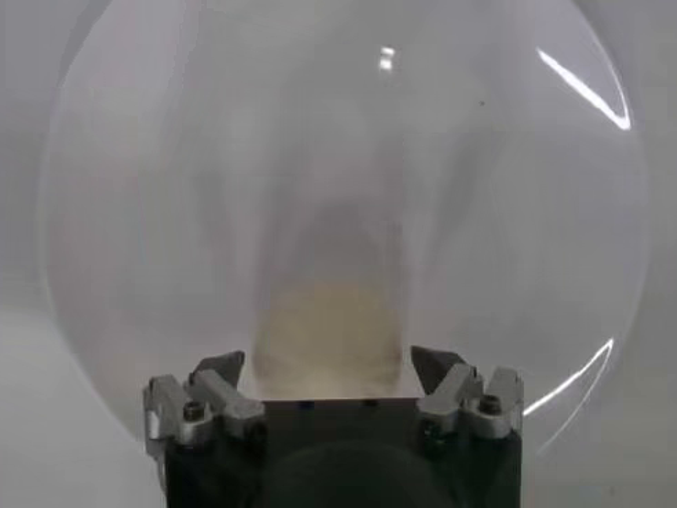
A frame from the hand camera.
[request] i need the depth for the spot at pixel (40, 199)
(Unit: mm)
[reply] 235
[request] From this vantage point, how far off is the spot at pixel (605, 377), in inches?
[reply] 11.3
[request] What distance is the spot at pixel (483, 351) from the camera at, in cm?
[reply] 27.3
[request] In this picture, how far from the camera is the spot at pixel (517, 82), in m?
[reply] 0.271
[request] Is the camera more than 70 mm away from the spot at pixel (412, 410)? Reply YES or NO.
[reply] YES
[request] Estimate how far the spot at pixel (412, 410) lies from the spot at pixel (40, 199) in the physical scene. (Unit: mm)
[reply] 216
